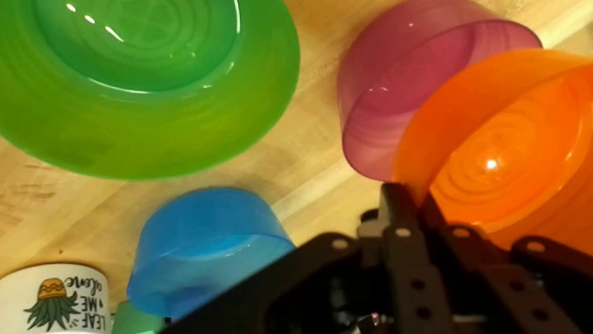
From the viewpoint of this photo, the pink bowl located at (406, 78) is 10.6 in away.
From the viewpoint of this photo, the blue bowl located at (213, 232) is 11.0 in away.
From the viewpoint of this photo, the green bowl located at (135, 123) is 8.9 in away.
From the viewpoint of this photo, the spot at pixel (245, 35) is 8.4 in away.
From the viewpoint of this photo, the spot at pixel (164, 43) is 8.4 in away.
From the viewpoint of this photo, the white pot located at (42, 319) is 12.0 in away.
